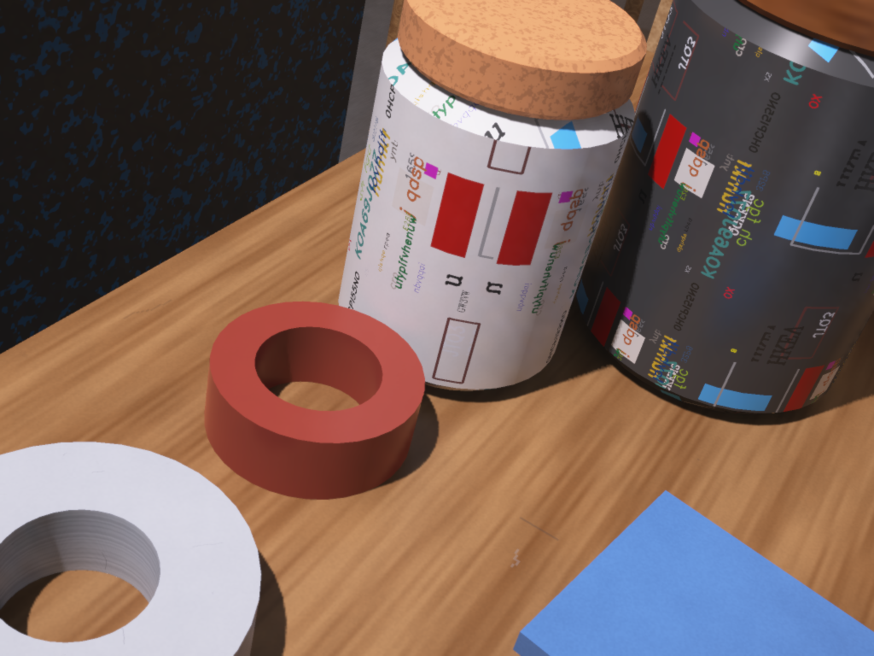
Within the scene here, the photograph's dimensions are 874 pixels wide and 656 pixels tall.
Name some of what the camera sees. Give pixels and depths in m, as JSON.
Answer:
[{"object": "jar", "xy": [489, 178], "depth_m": 0.257}]

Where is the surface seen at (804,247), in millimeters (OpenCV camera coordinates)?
(94, -21, 279)

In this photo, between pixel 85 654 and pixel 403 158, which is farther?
pixel 403 158

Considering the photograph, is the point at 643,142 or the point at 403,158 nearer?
the point at 403,158

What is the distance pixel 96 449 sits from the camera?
23.5 centimetres

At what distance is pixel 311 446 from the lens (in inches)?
9.89

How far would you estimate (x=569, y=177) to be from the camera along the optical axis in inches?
10.27

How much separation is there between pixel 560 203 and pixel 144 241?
33.6cm

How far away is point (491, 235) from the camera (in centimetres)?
26.6

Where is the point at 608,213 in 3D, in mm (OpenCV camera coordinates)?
(50, -34, 321)

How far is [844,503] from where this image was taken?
0.985 feet

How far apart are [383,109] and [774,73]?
0.094 m

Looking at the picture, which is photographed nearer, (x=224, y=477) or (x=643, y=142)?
(x=224, y=477)

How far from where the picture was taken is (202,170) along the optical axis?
56.5cm

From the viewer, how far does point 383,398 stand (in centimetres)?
26.7

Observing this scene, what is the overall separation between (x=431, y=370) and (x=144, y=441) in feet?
0.252

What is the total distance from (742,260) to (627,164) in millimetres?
45

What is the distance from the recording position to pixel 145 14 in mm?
473
